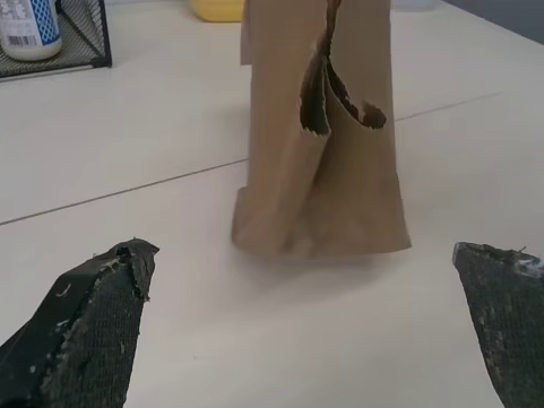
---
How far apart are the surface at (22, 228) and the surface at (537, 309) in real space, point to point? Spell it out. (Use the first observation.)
Two hundred eighty-nine millimetres.
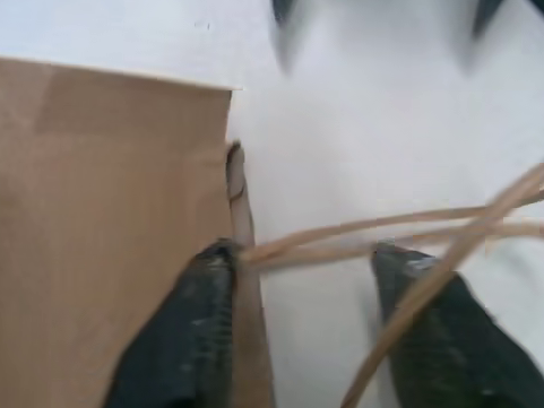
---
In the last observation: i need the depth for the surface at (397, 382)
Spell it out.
Seventy-six millimetres.
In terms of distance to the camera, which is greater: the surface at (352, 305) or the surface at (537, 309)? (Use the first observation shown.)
The surface at (352, 305).
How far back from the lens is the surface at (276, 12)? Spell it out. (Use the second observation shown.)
One hundred fifty-seven millimetres.
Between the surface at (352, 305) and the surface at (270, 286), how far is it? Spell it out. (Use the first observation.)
Forty-eight millimetres.
